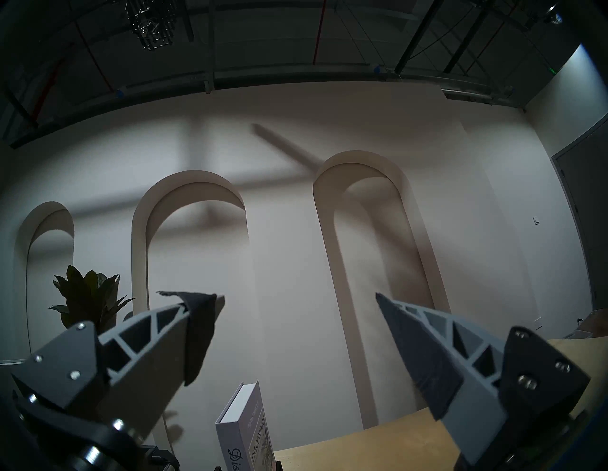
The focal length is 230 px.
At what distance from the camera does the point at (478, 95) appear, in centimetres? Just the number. 243.2
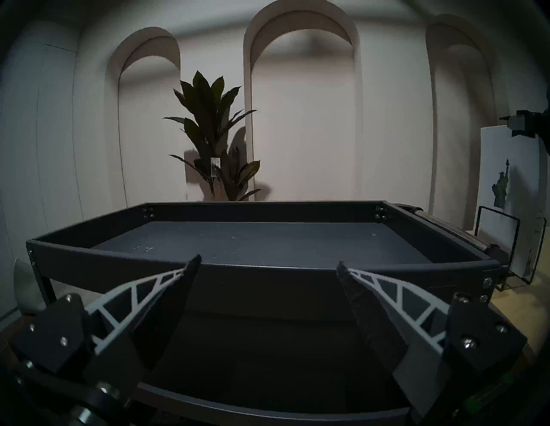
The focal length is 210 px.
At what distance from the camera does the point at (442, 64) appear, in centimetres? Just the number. 128.4
